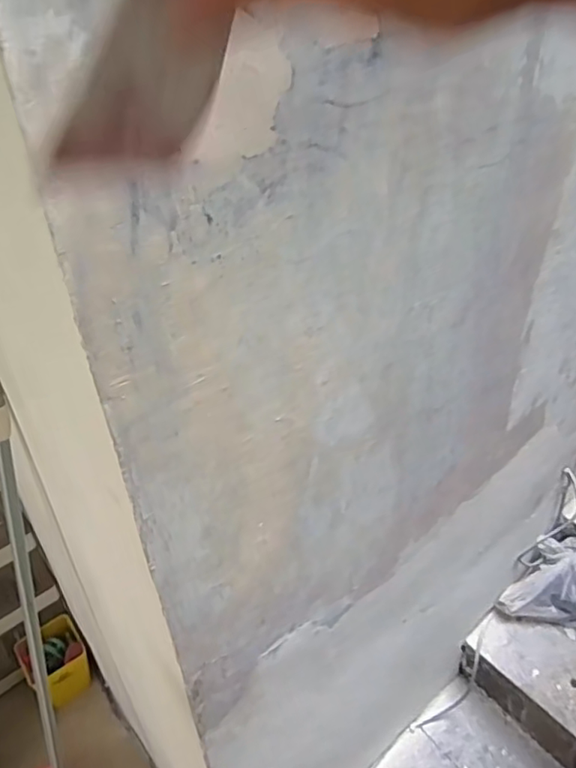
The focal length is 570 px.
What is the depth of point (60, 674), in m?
1.40
